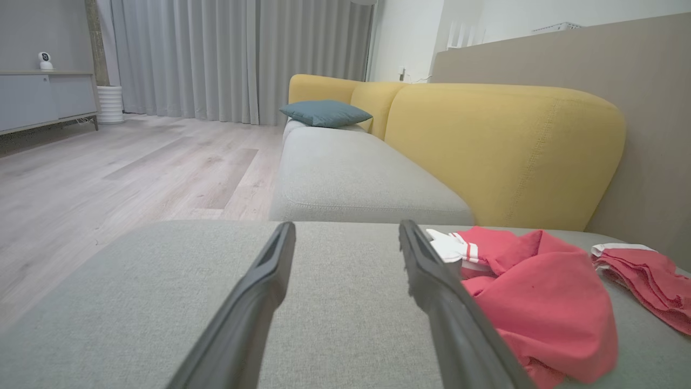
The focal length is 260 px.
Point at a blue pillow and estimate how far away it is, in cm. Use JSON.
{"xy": [330, 114], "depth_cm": 167.7}
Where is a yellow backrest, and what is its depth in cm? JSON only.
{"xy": [519, 145], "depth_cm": 65.6}
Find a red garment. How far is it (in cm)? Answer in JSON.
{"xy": [546, 304], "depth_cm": 24.4}
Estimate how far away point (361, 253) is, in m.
0.389
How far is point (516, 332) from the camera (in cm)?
23.8
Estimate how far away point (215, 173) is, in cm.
168.6
